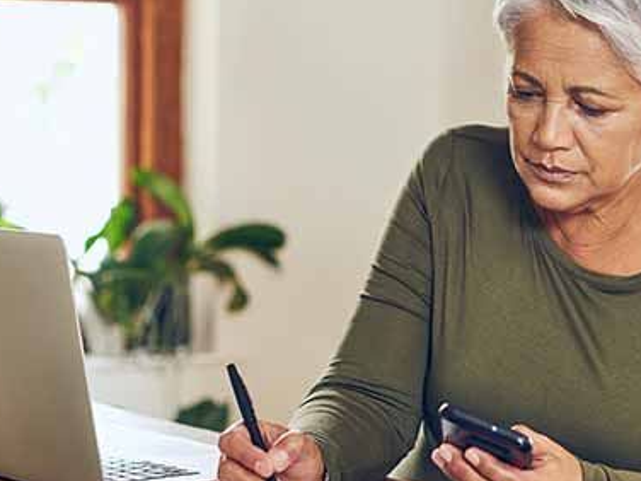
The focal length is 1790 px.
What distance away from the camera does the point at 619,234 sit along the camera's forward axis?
6.95 feet

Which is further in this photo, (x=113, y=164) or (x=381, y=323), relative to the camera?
(x=113, y=164)

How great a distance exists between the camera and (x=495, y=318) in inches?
84.0

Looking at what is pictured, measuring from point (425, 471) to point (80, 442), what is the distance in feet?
2.10

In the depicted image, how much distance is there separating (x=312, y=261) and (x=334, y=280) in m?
0.07

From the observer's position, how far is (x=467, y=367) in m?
2.13

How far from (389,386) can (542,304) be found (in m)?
0.21

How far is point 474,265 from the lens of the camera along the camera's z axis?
7.06 ft

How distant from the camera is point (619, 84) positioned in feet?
6.37

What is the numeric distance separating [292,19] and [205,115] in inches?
11.4

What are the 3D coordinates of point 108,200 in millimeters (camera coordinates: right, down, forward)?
(-483, -91, 4064)

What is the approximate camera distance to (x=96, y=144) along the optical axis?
13.3 ft

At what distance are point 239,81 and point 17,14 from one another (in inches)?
20.0

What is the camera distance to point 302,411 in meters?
2.03

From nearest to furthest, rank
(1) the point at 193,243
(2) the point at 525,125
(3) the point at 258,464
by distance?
(3) the point at 258,464 < (2) the point at 525,125 < (1) the point at 193,243

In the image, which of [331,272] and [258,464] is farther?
[331,272]

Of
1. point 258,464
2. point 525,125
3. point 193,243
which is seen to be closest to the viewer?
point 258,464

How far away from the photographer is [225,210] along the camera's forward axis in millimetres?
3956

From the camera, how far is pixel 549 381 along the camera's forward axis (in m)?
2.08

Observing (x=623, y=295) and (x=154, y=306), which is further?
(x=154, y=306)

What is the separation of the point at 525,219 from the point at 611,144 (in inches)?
9.2

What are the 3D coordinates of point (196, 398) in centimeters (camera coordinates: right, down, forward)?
(-27, 35, 396)

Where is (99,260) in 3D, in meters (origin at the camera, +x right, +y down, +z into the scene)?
(-0.48, 0.04, 3.85)
